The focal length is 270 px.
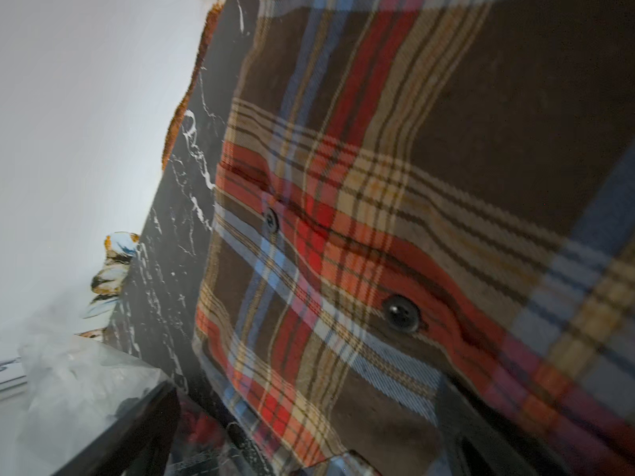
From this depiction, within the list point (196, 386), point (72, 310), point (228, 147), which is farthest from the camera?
point (72, 310)

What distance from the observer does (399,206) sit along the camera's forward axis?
0.296 feet

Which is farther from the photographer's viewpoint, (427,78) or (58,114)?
(58,114)

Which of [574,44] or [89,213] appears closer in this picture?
[574,44]

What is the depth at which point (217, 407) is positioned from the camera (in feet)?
0.855

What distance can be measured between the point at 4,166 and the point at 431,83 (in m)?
0.384

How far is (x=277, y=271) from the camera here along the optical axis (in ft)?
0.477

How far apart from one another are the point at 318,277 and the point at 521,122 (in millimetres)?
84

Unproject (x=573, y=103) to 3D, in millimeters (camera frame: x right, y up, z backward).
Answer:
(59, 29, -64)

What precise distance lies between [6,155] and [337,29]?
33.9 cm

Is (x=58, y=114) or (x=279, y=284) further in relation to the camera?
(x=58, y=114)

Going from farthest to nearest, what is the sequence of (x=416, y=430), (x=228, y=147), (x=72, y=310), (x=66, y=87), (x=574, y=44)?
(x=72, y=310) > (x=66, y=87) > (x=228, y=147) > (x=416, y=430) > (x=574, y=44)

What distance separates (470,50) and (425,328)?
79 mm

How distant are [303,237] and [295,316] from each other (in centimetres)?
4.3

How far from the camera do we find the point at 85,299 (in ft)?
1.626

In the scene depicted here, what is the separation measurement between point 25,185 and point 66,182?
0.034 meters

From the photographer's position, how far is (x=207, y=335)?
8.10 inches

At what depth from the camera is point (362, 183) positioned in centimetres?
9.8

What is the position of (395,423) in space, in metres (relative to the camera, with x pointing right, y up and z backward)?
(0.031, -0.068, -0.105)

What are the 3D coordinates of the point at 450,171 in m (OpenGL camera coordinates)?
(0.039, 0.018, -0.079)

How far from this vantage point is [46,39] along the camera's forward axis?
20.0 centimetres

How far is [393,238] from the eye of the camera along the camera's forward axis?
93mm

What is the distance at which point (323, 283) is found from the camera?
0.118 m
